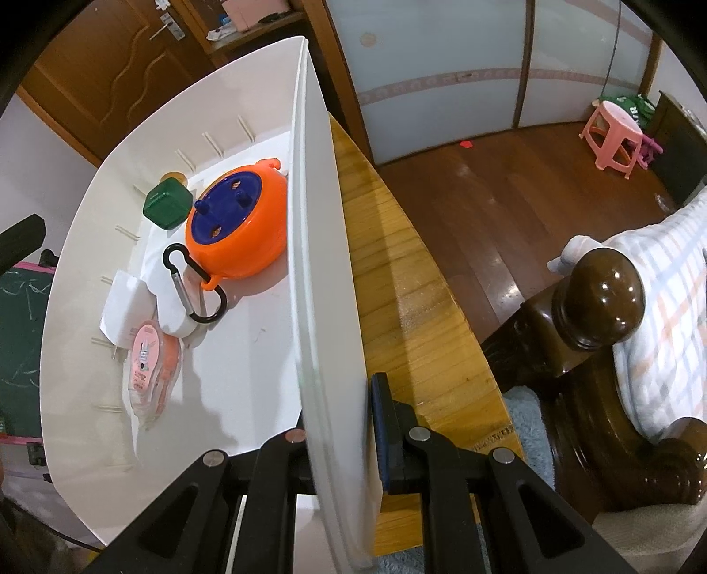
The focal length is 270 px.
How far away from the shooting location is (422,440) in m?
0.079

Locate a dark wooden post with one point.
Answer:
(600,300)

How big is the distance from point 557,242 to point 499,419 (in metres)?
0.972

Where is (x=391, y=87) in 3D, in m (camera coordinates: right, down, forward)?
(0.113, -0.746, 0.674)

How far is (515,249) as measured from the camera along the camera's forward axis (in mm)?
795

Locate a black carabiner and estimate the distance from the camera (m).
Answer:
(193, 286), 0.161 m

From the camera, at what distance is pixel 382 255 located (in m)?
0.151

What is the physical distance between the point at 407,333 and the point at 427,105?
103.0cm

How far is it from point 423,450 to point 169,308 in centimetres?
16.9

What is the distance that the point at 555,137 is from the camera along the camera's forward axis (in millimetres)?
891

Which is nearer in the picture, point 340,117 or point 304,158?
point 304,158

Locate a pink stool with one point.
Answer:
(614, 132)

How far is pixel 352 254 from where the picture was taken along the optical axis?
155 millimetres

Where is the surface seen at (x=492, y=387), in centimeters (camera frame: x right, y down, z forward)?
(6.6, 3.7, 11.8)

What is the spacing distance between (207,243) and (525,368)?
474 millimetres

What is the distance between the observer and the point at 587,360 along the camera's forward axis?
0.292m

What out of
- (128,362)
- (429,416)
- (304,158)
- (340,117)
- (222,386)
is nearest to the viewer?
(304,158)

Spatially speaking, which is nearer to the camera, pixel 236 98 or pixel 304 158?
pixel 304 158

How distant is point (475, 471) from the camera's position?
0.069 metres

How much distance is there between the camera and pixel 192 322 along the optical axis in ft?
0.501
